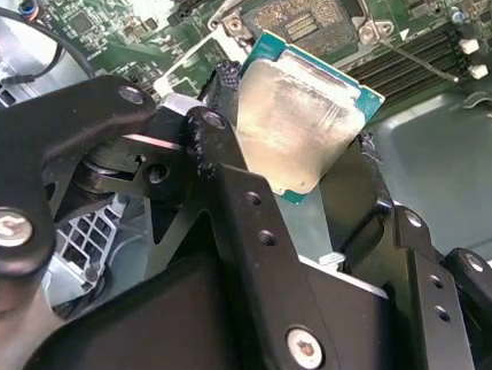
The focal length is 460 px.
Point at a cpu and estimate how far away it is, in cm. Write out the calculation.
Location: (299, 114)
Endpoints: (240, 71), (341, 154)
Apparent span = sqrt((341 - 240)^2 + (154 - 71)^2) = 131 px
Actual span ≈ 4.4 cm
Distance from the camera = focal length * actual span / apparent span = 460 * 4.4 / 131 = 15.5 cm
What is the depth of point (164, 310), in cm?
6.4
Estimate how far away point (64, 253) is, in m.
0.311
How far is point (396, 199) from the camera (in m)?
0.268
